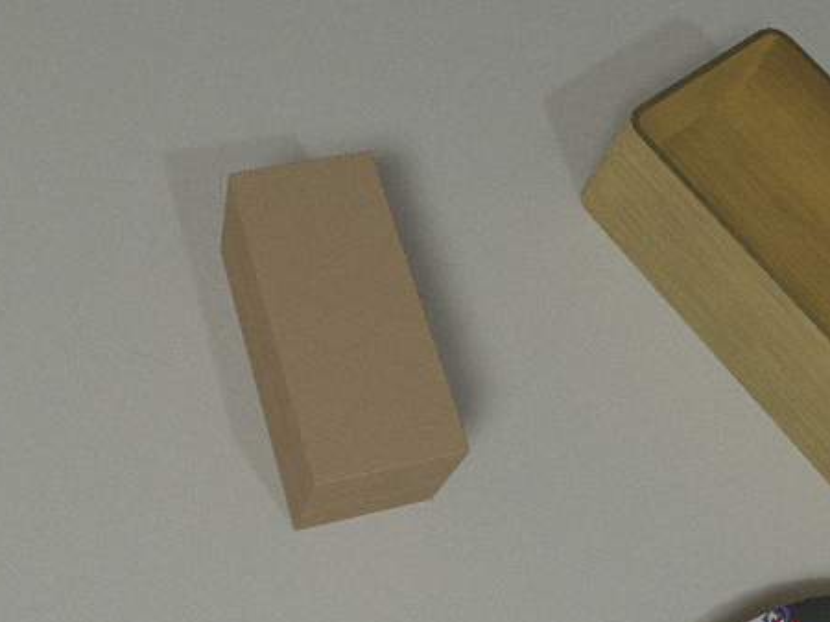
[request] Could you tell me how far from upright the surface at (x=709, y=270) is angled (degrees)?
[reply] 0
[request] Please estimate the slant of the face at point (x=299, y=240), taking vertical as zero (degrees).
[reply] 90
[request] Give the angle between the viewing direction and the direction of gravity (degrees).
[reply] 28
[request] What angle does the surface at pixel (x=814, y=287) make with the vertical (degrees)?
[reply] 90
